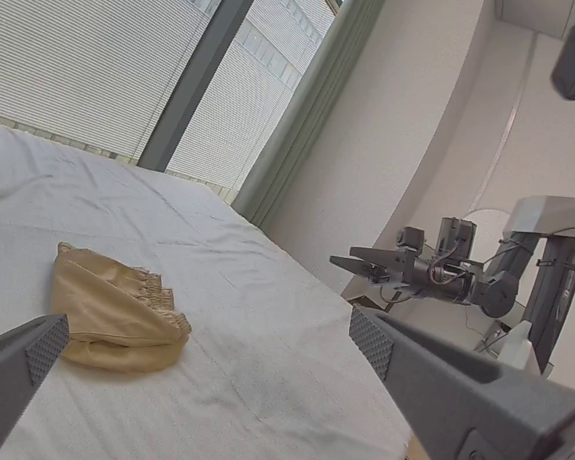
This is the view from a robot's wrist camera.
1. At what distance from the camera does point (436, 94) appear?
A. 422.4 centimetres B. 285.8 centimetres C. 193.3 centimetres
C
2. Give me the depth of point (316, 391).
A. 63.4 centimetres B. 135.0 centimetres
A
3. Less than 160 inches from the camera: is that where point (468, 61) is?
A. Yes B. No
A
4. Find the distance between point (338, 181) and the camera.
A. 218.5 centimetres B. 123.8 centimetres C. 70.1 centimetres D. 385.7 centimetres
A
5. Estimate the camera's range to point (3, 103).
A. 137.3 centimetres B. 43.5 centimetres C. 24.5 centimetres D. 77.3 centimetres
D
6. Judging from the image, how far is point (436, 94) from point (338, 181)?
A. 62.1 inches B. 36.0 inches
B
